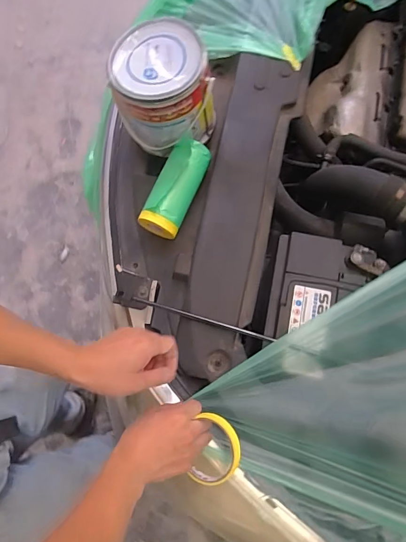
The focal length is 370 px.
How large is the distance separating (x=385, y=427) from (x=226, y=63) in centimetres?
68.5

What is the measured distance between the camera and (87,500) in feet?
1.23

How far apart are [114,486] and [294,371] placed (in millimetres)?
284

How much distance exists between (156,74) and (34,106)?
119.8 centimetres

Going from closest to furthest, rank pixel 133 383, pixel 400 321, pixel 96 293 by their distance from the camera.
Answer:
pixel 133 383 < pixel 400 321 < pixel 96 293

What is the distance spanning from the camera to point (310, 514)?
49.5 centimetres

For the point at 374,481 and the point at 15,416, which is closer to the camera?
the point at 374,481

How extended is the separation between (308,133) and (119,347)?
1.808 ft

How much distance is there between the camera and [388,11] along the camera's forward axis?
2.910ft

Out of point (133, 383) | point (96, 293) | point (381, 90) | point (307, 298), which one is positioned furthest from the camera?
point (96, 293)

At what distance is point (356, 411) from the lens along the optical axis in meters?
0.50

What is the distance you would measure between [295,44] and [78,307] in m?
1.04

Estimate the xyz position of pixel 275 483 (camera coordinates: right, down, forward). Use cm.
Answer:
(10.0, 29.2, 51.3)

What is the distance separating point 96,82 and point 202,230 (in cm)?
113.3

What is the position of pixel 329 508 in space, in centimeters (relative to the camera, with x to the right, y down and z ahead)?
(16.8, 31.4, 49.5)

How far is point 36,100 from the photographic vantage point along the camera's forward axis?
151.9cm

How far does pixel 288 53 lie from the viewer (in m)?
0.70

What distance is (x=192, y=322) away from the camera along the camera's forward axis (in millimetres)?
581

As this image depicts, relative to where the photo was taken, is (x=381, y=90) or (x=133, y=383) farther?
(x=381, y=90)

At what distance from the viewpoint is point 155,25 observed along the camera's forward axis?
0.59 m

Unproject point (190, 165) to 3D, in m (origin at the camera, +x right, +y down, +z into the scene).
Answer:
(-0.020, -0.173, 0.610)

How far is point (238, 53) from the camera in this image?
715 mm

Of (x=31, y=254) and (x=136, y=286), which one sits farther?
(x=31, y=254)
